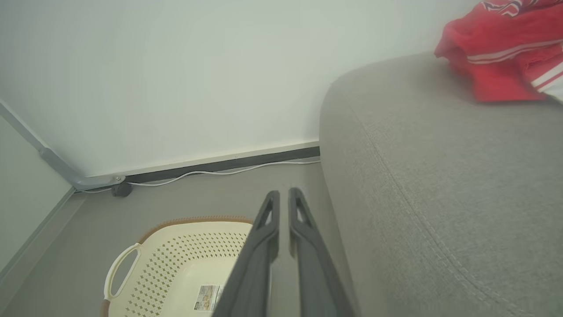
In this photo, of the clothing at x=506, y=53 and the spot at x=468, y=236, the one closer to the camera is the spot at x=468, y=236.
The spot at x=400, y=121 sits 27.8 cm from the camera.
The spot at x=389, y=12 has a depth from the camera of 51.0 cm.
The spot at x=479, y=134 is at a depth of 21.7 cm.
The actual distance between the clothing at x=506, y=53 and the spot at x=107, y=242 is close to 98.9 cm.
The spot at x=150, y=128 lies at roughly 71.9 cm from the camera.
